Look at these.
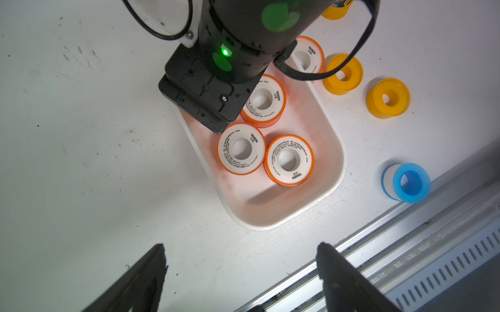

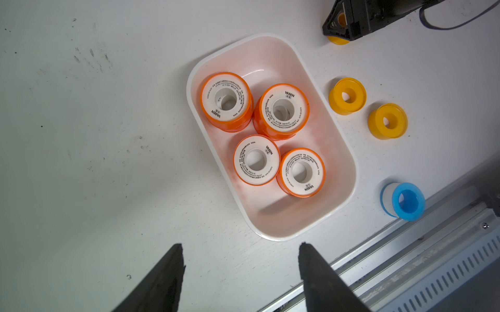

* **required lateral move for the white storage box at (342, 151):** Right.
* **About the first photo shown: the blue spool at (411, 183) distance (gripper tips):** 29.8 cm.
